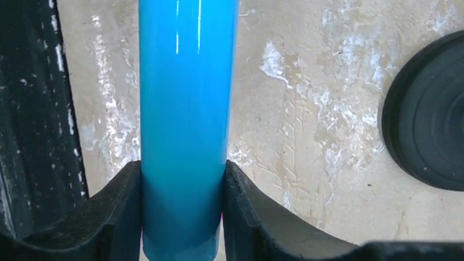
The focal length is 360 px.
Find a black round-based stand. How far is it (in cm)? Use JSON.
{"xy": [456, 112], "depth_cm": 22.7}
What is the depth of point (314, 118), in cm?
25.0
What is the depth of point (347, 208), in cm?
26.7
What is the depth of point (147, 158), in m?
0.124
